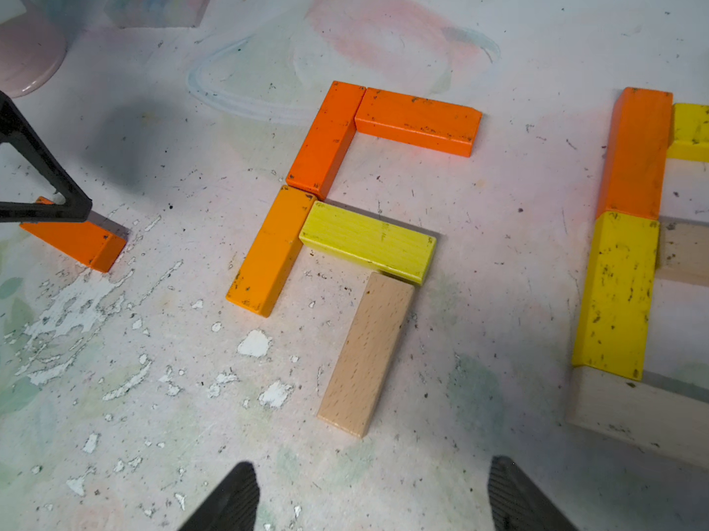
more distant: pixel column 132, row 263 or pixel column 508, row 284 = pixel column 132, row 263
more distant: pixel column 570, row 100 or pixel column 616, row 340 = pixel column 570, row 100
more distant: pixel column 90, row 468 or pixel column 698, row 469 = pixel column 90, row 468
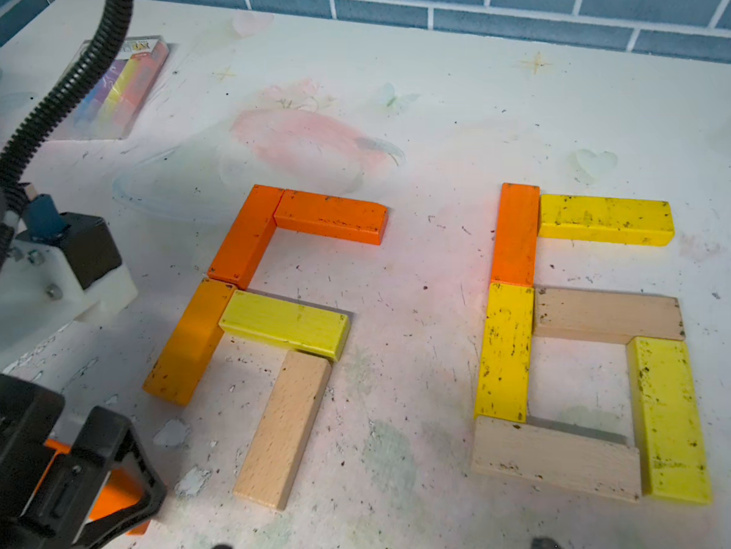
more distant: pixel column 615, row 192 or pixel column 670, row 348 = pixel column 615, row 192
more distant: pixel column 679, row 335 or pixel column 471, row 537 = pixel column 679, row 335
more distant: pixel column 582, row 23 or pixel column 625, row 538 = pixel column 582, row 23
